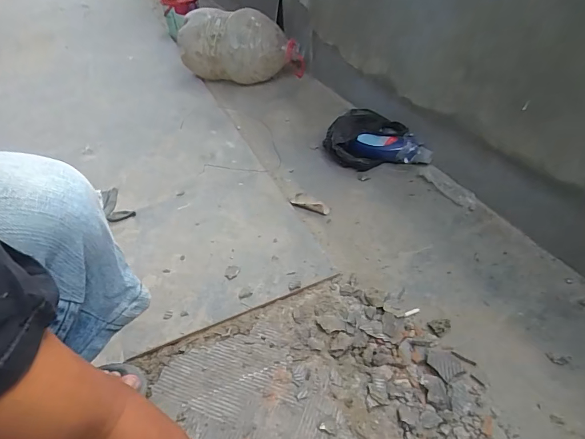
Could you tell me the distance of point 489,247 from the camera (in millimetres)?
782

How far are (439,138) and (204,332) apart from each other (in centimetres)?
69.7

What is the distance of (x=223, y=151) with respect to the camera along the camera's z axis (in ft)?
3.625

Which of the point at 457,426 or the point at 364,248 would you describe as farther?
the point at 364,248

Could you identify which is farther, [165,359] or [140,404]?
[165,359]

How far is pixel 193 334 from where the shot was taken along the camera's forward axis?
659mm

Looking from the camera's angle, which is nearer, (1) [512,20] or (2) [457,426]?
(2) [457,426]

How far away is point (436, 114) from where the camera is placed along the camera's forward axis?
942mm

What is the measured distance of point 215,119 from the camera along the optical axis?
1236 millimetres

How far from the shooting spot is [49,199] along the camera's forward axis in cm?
26.0

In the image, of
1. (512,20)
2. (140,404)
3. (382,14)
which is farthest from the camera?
(382,14)

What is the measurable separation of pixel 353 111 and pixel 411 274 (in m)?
0.528

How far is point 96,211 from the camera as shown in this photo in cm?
29.5

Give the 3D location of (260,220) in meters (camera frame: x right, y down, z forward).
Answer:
(-0.070, 0.002, 0.862)

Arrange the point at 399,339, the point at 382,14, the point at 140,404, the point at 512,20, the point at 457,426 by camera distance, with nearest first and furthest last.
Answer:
the point at 140,404, the point at 457,426, the point at 399,339, the point at 512,20, the point at 382,14

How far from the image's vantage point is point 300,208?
2.954ft

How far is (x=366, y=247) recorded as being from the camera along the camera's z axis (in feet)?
2.646

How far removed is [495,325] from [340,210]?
0.395 meters

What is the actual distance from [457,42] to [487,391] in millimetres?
705

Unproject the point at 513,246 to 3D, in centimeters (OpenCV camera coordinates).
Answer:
(44.3, 5.3, 78.0)

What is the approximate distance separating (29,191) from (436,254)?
0.708m

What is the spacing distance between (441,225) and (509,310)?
22.5 cm

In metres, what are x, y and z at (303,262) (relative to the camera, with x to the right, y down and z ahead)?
(0.021, 0.083, 0.754)
